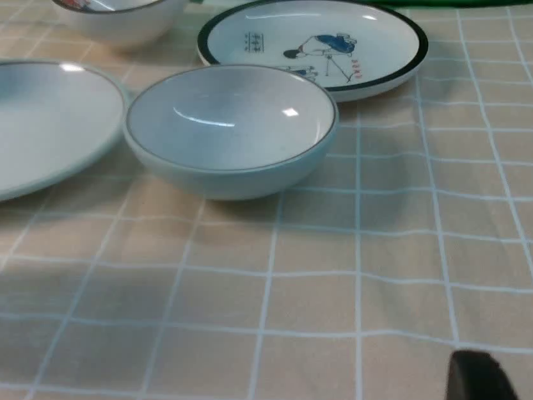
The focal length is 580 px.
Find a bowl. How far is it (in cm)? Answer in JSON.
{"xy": [228, 127], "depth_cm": 40.0}
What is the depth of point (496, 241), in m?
0.335
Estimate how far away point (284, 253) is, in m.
0.325
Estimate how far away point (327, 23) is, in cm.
54.1
